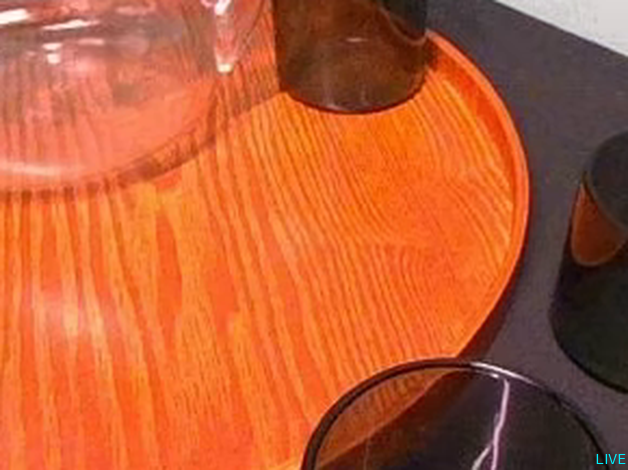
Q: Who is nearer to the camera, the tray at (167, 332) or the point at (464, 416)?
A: The point at (464, 416)
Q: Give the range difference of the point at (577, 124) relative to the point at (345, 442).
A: ~185 millimeters
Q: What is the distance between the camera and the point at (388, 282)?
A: ~290 millimeters
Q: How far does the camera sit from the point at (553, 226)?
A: ~319 millimeters
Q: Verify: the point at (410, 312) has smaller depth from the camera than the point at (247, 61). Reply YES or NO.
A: YES
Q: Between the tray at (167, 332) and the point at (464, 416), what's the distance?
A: ~111 millimeters
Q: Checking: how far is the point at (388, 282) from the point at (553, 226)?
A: ~74 millimeters
